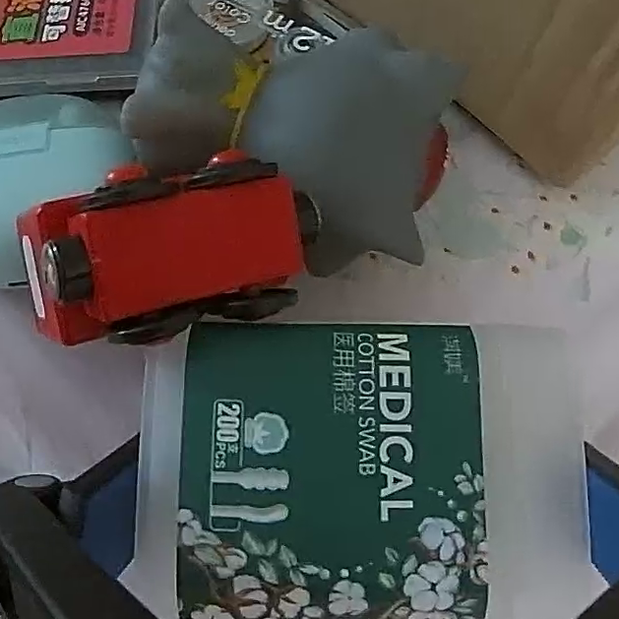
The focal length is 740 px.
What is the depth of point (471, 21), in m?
0.17
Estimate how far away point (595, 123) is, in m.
0.17
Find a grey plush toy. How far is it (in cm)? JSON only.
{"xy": [314, 125], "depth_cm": 15.5}
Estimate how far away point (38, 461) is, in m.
0.15
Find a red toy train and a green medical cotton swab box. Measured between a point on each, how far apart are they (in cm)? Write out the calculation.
Red toy train: at (166, 253), depth ~ 12.4 cm
Green medical cotton swab box: at (334, 469), depth ~ 11.6 cm
Offset in the image plane ~ 4.6 cm
Depth offset = 12.4 - 11.6 = 0.8 cm
Total distance = sqrt(offset in the image plane**2 + depth offset**2) = sqrt(4.6**2 + 0.8**2) = 4.7 cm
